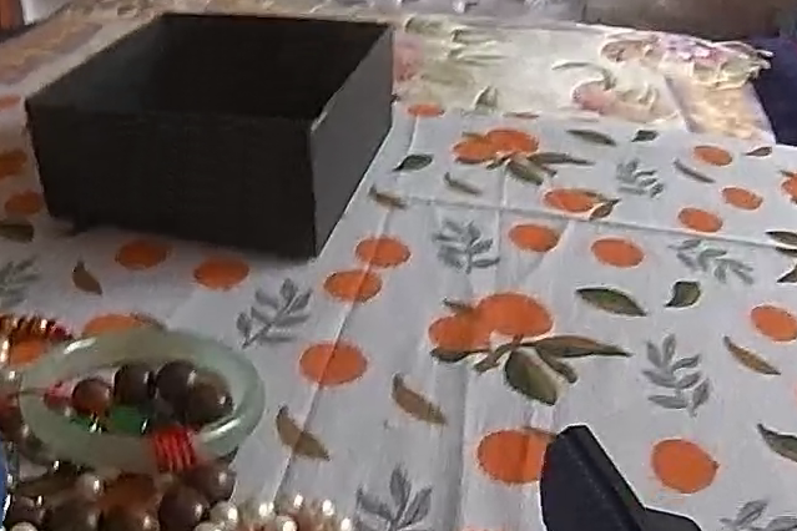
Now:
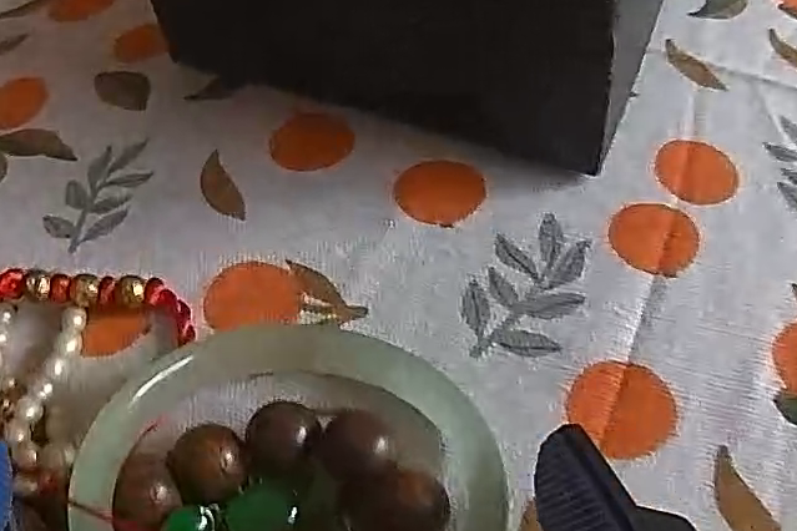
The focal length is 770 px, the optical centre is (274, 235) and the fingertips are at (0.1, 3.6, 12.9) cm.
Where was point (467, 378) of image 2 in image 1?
[241, 353]
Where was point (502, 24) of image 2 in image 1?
[249, 169]
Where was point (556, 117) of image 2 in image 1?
[287, 226]
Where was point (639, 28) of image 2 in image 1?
[345, 175]
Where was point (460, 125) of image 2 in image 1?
[233, 239]
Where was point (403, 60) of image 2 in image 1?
[196, 198]
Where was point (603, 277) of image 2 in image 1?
[320, 305]
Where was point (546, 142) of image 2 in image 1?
[284, 243]
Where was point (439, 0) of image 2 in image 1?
[214, 158]
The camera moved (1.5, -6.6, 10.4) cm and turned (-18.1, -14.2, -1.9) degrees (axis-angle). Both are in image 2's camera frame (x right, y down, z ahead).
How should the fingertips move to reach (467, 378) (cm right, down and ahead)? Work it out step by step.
In image 1: (241, 353)
Lens distortion: small
With the camera's turn undone = (241, 353) rotated by (18.1, 14.2, 1.9) degrees = (436, 108)
Parallax in y = 108 - 378 = -270 px
Pixels from centre = 108 - 235 = -127 px
Depth = (focal length * move down - pixels from centre * move ahead) / parallax = (770 * (-6.6) - (-127) * 10.4) / (-270) = (-5082 - (-1320.8)) / (-270) = -3761.2 / (-270) = 13.9 cm
Right of the camera ~ 3.6 cm
Down from the camera ~ 2.7 cm
Offset = (right, down, depth) - fingertips = (3.6, 2.7, 13.9) - (0.1, 3.6, 12.9) = (3.5, -0.9, 1.0) cm
Is that point where the fingertips would close? maybe
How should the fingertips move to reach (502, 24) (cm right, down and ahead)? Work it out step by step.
In image 1: (249, 169)
Lens distortion: too large to triangulate
Estimated depth ~ 14.6 cm
Right of the camera ~ 4.6 cm
Down from the camera ~ -4.2 cm
Offset = (right, down, depth) - fingertips = (4.6, -4.2, 14.6) - (0.1, 3.6, 12.9) = (4.5, -7.8, 1.7) cm
Is that point where the fingertips would close? no
